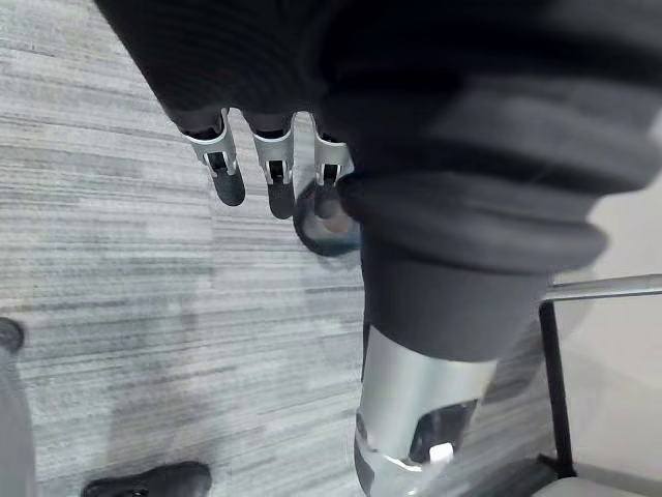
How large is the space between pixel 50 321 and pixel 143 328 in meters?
0.119

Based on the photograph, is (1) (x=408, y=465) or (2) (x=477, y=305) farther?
(1) (x=408, y=465)

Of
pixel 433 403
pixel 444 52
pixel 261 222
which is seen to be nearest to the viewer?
pixel 444 52

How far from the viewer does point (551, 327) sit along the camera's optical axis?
1073 mm

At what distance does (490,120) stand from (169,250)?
589mm

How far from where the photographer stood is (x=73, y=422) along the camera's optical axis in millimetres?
450

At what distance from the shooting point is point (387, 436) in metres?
0.086

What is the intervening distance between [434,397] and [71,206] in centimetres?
60.6

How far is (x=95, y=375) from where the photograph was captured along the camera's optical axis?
47.2 centimetres

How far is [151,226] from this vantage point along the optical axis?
535 millimetres

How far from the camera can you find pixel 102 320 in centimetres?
48.5

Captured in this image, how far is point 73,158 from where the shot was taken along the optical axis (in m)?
0.491

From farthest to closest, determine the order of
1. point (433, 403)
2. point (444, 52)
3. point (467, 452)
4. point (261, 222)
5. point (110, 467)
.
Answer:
point (467, 452) → point (261, 222) → point (110, 467) → point (433, 403) → point (444, 52)

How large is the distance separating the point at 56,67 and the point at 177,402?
57.4 centimetres

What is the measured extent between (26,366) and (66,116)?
37.9cm

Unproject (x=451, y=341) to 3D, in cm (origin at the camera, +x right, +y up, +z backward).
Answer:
(2.5, -1.9, -7.0)

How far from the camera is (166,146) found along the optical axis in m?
0.562

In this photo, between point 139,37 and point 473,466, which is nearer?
point 139,37

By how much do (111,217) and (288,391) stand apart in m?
0.440

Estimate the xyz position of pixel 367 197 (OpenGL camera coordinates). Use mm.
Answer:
(6, 12, -64)

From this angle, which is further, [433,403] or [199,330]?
[199,330]

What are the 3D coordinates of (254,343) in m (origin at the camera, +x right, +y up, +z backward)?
(-0.163, -0.166, -0.600)

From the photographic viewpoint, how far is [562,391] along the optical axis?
1063mm
